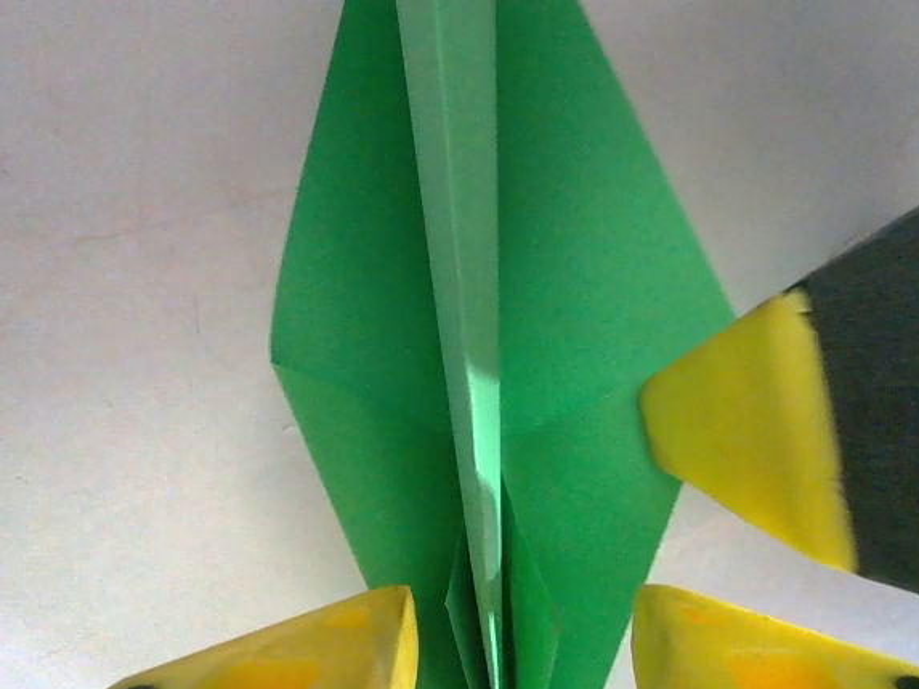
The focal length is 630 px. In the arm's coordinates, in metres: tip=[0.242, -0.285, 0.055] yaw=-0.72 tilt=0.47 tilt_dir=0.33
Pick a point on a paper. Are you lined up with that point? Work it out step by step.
Paper: at (401, 289)
Where the gripper would land: (478, 545)
Gap right in the picture ≈ -0.016 m
Gap up in the picture ≈ 0.050 m
Picture right, in the arm's axes = (cos(yaw), sin(yaw)) = (cos(-0.72), sin(-0.72)) = (0.752, -0.659)
Picture up, in the arm's axes = (-sin(yaw), cos(yaw)) = (0.659, 0.752)
Move = gap right × picture right + gap up × picture up = -0.016 × (0.752, -0.659) + 0.050 × (0.659, 0.752) = (0.021, 0.048) m
Goal = tip + move = (0.242, -0.285) + (0.021, 0.048) = (0.263, -0.237) m
Distance to move = √(0.021² + 0.048²) = 0.052 m
Lined up (within 0.02 m)? 0.052 ≥ 0.02, so no
